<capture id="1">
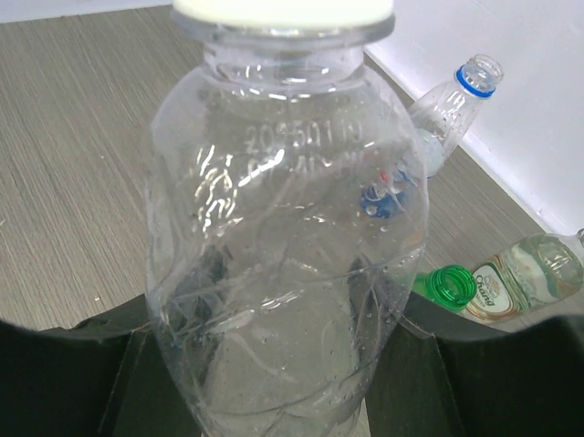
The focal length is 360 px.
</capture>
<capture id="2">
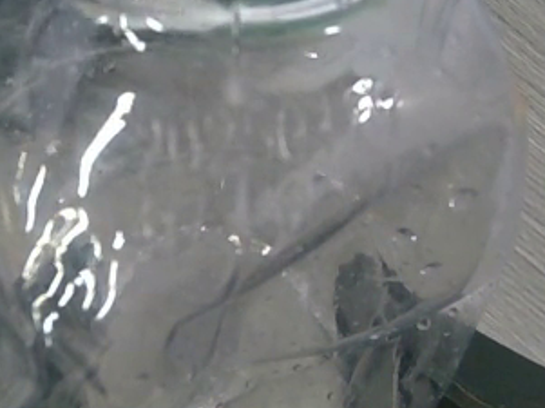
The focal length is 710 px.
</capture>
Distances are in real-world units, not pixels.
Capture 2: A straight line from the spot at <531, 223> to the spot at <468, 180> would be 3.3 cm long.
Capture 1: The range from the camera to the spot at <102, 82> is 46.2 cm.
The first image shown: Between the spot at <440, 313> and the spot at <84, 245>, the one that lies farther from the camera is the spot at <84, 245>.
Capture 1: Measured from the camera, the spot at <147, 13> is 56.0 cm away.
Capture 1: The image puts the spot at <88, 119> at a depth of 42.7 cm.
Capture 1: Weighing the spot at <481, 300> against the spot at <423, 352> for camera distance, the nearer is the spot at <423, 352>.
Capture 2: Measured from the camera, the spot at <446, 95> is 32.7 cm away.
